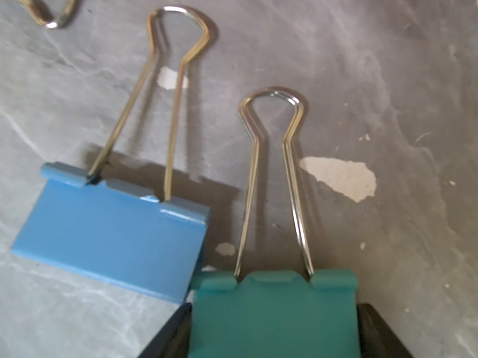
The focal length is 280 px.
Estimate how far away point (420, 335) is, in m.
0.097
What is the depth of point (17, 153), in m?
0.093
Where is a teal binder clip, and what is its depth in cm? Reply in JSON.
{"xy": [272, 322], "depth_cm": 8.1}
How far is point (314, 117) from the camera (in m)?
0.091
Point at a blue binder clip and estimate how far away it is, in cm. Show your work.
Location: (99, 228)
Edges: (98, 279), (182, 7)
Span in pixels = sqrt((182 - 98)^2 + (279 - 7)^2) = 285 px
True span ≈ 8.0 cm
Distance from the camera = focal length * true span / span in pixels = 280 * 8.0 / 285 = 7.9 cm
